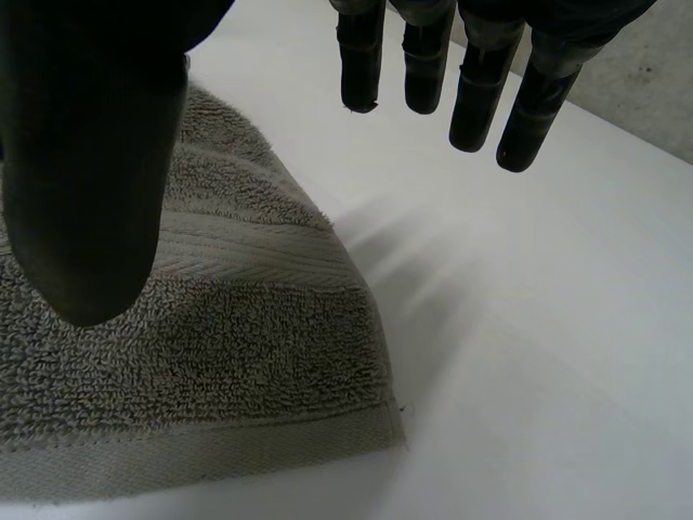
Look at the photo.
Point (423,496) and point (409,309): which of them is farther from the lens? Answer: point (409,309)
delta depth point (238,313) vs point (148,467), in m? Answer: 0.042
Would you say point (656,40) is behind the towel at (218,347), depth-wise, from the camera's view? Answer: yes
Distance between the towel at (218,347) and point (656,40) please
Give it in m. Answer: 0.681
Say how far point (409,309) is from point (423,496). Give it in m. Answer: 0.087
